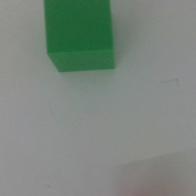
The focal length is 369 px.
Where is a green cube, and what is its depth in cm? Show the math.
Position in the image: (77, 33)
Edges: (46, 36), (112, 32)
Size in pixels = √((112 − 46)² + (36 − 32)²) = 66 px
Physical size ≈ 4.5 cm
Depth = focal length × physical size / size in pixels = 369 × 4.5 / 66 = 25.2 cm
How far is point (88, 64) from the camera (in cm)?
29.2
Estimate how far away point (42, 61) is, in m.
0.317
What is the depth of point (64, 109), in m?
0.315
